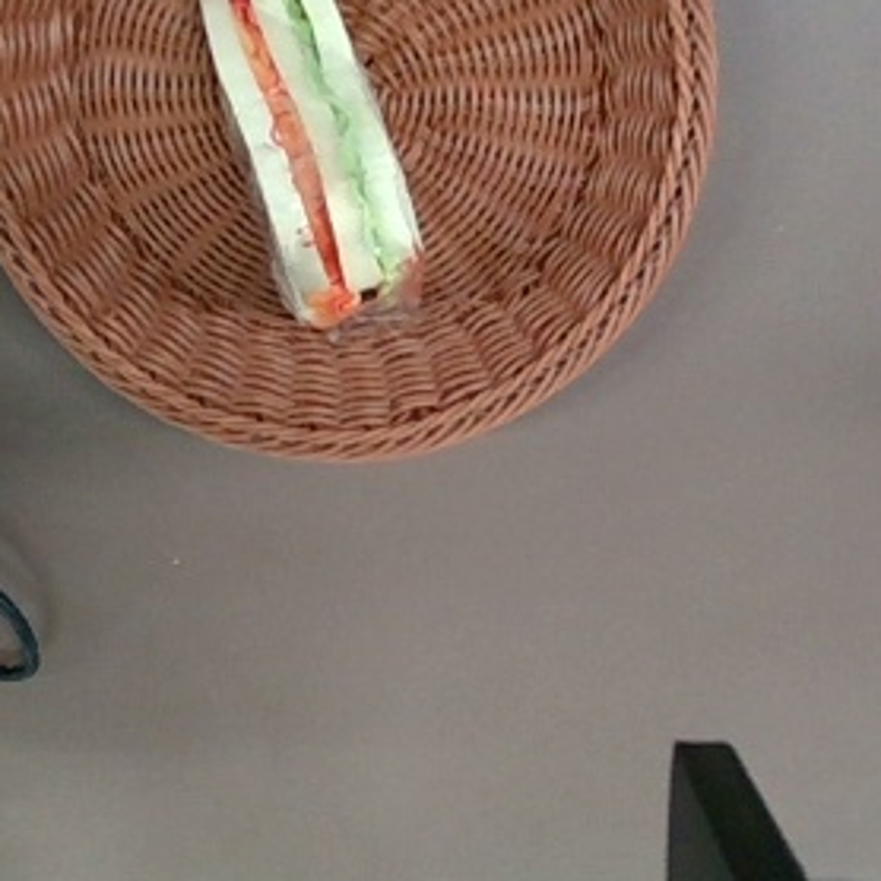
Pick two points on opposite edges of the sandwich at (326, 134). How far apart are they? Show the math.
Actual size ≈ 5.0 cm
Opposite edges: (247, 158), (381, 118)
Apparent size = √((381 − 247)² + (158 − 118)²) = 140 px
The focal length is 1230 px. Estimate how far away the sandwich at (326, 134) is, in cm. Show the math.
Depth = focal length × actual size / apparent size = 1230 × 5.0 / 140 = 43.9 cm
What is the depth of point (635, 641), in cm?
60.6
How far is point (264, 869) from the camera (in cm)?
65.4
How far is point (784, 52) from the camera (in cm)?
51.4
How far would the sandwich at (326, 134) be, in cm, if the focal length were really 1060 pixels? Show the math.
Depth = focal length × actual size / apparent size = 1060 × 5.0 / 140 = 37.9 cm
